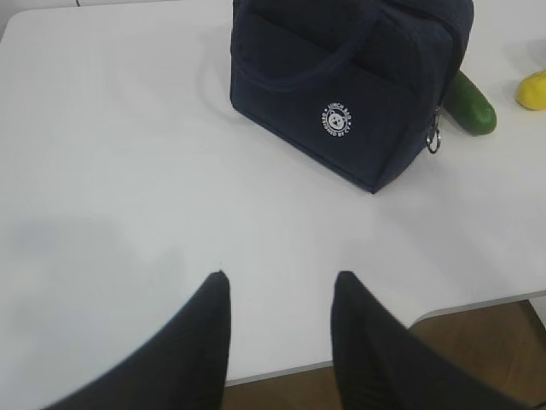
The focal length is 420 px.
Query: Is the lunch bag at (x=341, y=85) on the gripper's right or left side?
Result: Right.
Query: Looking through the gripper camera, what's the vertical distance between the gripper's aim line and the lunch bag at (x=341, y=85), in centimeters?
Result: Up by 2.8 cm.
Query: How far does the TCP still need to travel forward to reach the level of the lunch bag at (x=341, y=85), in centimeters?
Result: Roughly 29.3 cm.
